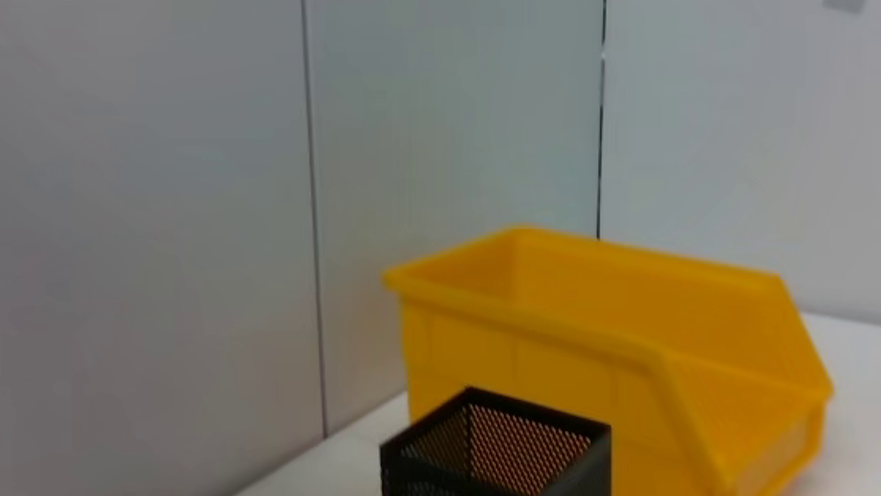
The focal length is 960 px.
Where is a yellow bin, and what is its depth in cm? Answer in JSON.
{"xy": [629, 376], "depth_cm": 47.7}
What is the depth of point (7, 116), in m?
0.436
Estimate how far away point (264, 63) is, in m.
0.555
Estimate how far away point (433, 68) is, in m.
0.684
